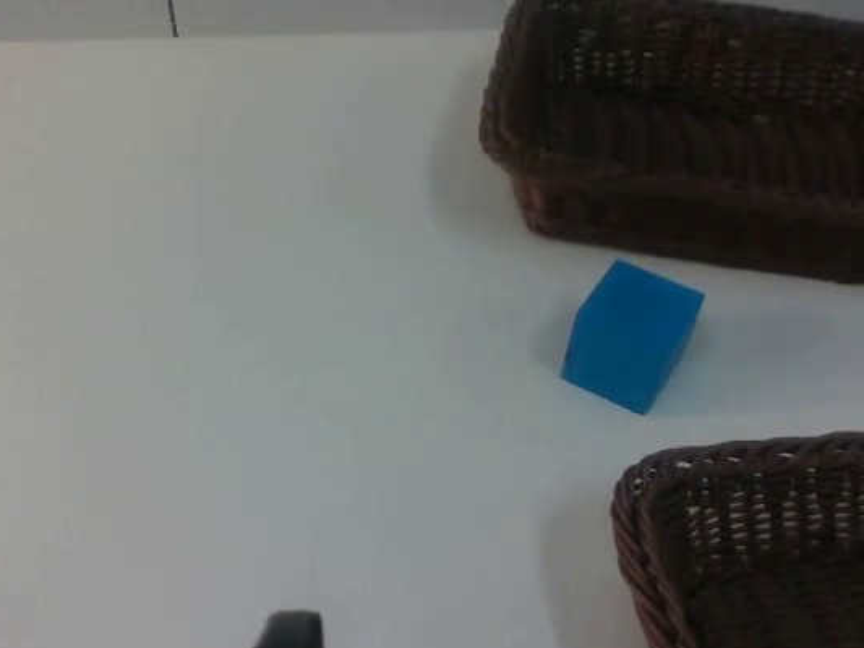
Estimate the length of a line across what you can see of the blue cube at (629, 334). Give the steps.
True size ≈ 6.7 cm
Opposite edges: (601, 395), (656, 276)
Size in pixels = √((656 − 601)² + (395 − 276)²) = 131 px
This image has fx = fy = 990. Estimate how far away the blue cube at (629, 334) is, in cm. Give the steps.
Depth = focal length × true size ÷ size in pixels = 990 × 6.7 ÷ 131 = 50.6 cm
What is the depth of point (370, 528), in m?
0.475
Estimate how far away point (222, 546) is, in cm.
46.9
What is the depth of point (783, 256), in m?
0.565
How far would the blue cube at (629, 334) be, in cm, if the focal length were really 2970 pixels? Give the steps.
Depth = focal length × true size ÷ size in pixels = 2970 × 6.7 ÷ 131 = 151.9 cm
